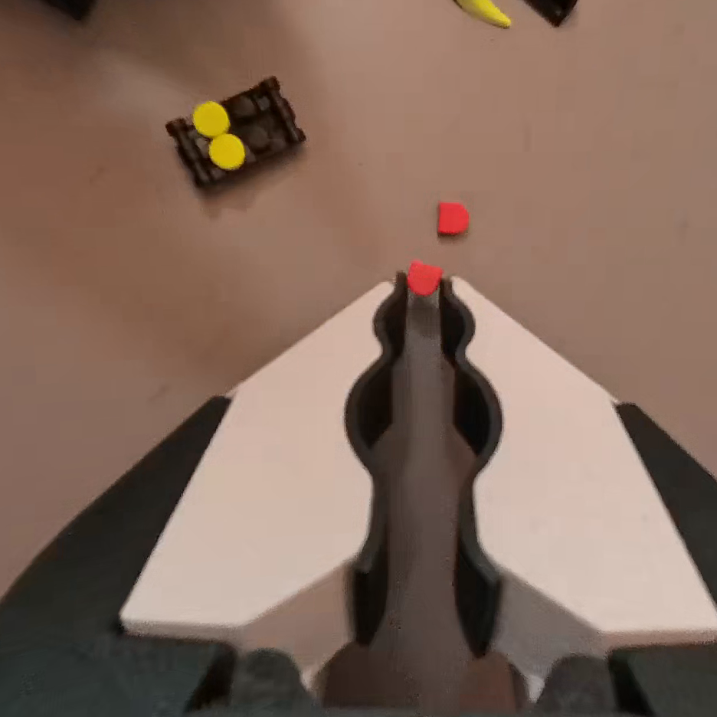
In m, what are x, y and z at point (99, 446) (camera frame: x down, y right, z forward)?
(0.021, -0.062, 0.162)

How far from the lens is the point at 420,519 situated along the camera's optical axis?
0.540ft

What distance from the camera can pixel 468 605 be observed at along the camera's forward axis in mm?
81

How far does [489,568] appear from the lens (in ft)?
0.23

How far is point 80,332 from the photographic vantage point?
0.16m

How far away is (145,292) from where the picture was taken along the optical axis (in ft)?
0.52

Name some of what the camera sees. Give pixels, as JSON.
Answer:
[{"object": "small red plastic tile", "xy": [423, 277]}]

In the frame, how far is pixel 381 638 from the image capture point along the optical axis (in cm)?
16.6

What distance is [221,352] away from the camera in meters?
0.16

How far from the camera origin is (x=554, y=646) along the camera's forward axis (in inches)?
2.64

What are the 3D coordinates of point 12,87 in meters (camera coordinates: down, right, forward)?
(-0.065, -0.081, 0.156)
